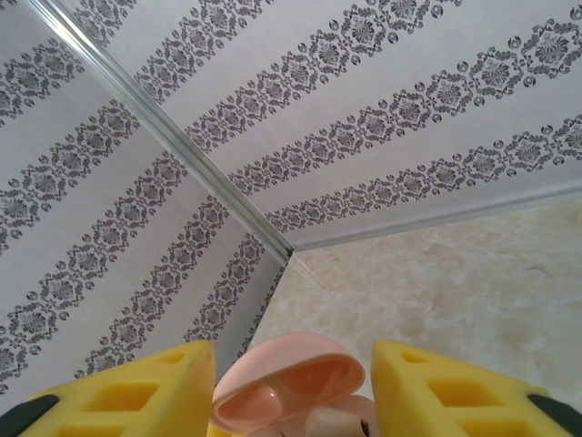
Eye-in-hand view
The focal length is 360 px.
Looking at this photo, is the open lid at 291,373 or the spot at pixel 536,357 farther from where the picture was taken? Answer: The spot at pixel 536,357
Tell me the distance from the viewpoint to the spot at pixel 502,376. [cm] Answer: Approximately 7.1 cm
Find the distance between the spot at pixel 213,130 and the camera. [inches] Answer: Approximately 28.8 in
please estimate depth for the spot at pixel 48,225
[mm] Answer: Approximately 586 mm
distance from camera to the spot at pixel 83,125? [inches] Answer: Approximately 25.7 in
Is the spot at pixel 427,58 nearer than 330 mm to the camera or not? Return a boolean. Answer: False
